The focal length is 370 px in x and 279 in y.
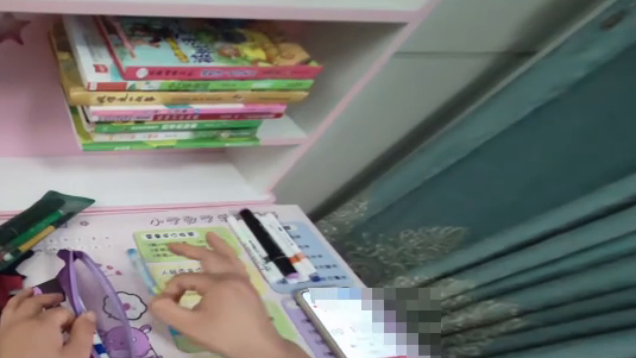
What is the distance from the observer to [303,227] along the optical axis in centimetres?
63.1

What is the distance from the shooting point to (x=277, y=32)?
1.674ft

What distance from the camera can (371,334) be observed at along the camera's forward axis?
1.624ft

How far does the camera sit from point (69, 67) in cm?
36.4

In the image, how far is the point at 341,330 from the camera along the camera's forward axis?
48.1 cm

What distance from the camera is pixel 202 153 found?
27.59 inches

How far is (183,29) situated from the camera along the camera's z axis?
450 mm

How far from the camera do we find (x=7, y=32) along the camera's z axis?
1.300ft
